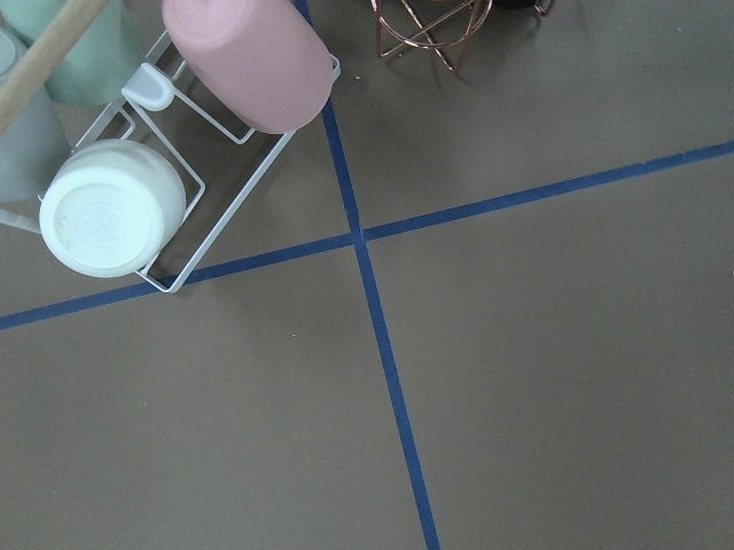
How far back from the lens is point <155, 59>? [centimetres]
About 43.4 cm.
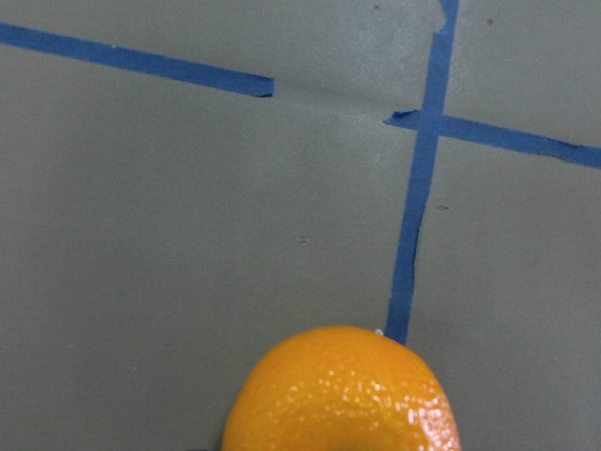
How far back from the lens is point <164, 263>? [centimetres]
About 18.1 cm.
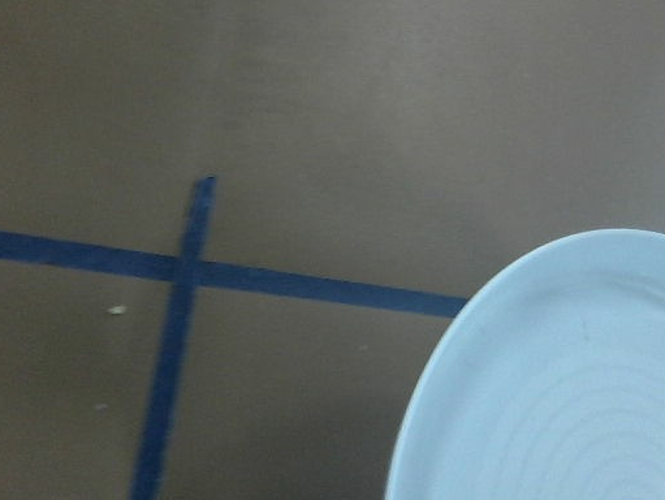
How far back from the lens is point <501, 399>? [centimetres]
About 19.2 cm.
